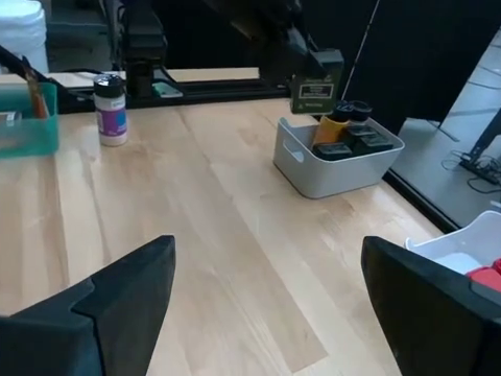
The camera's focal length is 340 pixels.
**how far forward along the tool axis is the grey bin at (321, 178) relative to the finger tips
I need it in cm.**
Approx. 40.1 centimetres.

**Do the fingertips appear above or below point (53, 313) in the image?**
Above.

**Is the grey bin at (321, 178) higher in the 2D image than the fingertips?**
Yes.

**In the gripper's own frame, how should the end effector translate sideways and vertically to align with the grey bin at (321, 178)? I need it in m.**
0.119 metres to the right, 0.111 metres down.

